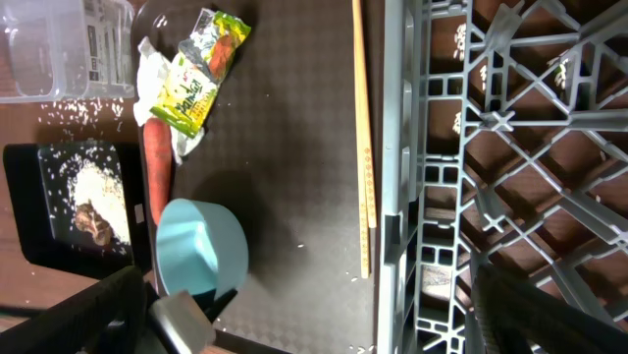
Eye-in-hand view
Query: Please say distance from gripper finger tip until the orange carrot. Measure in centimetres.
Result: 31.9 cm.
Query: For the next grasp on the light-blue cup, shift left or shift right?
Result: Left.
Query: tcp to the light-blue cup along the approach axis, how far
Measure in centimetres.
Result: 21.9 cm.
